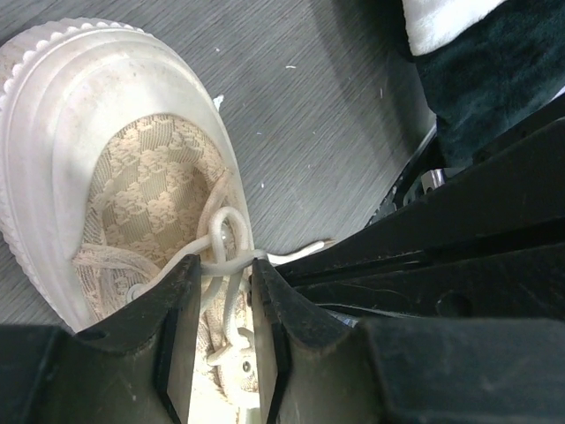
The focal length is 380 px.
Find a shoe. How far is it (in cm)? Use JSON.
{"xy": [107, 158], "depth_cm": 11.9}
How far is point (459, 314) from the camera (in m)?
0.108
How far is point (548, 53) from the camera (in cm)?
24.8
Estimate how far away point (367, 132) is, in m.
0.324
